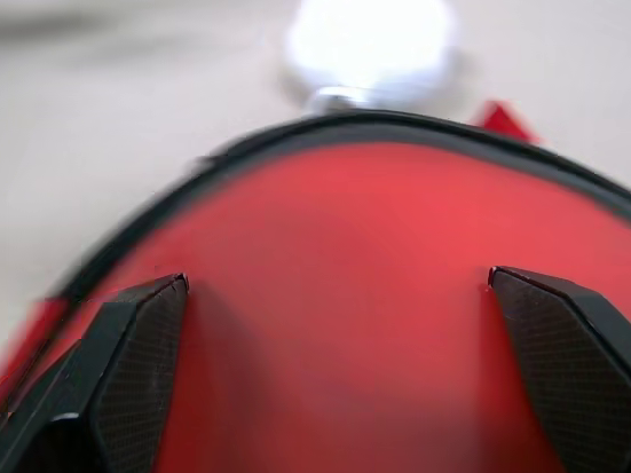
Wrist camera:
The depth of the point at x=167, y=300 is 8.7 cm.
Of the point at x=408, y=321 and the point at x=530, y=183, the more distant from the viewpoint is the point at x=530, y=183.
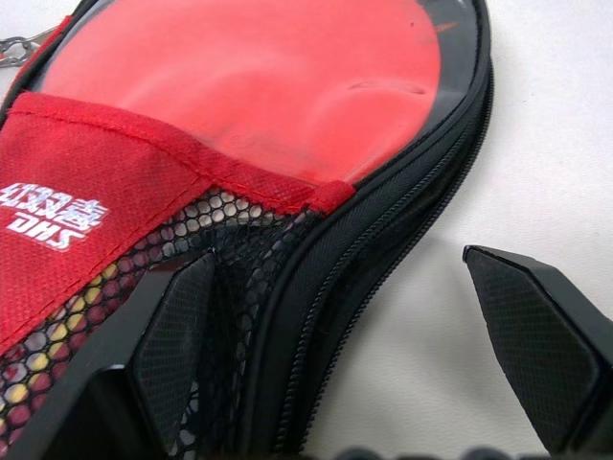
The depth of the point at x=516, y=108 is 14.5 cm.
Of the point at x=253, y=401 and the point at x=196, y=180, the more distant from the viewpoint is the point at x=196, y=180.
